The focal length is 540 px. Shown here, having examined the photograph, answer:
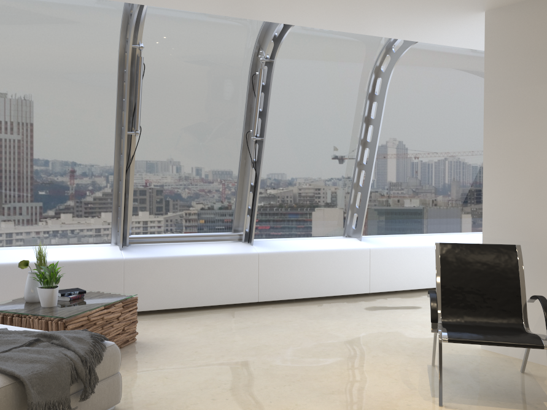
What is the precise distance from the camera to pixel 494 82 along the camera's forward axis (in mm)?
4622

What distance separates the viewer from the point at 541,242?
4.33 m

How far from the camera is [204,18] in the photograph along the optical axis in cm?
559

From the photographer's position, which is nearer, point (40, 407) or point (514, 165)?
point (40, 407)

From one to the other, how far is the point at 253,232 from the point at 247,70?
188 centimetres

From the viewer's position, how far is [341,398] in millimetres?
3596

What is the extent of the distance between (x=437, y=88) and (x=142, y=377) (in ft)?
17.6

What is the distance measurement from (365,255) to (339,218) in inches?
25.5

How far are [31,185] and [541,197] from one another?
484 cm

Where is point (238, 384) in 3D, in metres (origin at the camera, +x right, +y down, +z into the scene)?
(-0.25, 1.26, 3.82)

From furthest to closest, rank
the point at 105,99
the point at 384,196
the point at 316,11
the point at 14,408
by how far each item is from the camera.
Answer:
the point at 384,196, the point at 105,99, the point at 316,11, the point at 14,408

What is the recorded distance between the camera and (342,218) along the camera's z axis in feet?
24.1

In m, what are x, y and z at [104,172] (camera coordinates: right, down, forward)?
(-1.85, -0.35, 5.91)

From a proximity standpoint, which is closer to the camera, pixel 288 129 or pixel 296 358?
pixel 296 358

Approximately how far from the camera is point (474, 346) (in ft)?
15.8

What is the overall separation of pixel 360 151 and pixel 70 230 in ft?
12.0

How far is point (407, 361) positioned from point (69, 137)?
3966 mm

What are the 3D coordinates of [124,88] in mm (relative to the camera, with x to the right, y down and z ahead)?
(-1551, -1215, 5643)

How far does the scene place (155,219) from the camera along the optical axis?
631 cm

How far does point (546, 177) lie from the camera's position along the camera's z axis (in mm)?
4284

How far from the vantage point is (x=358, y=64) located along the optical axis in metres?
6.64

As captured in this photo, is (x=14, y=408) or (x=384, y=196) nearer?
(x=14, y=408)

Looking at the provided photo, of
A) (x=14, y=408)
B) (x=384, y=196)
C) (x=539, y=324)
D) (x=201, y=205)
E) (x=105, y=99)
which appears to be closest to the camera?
(x=14, y=408)
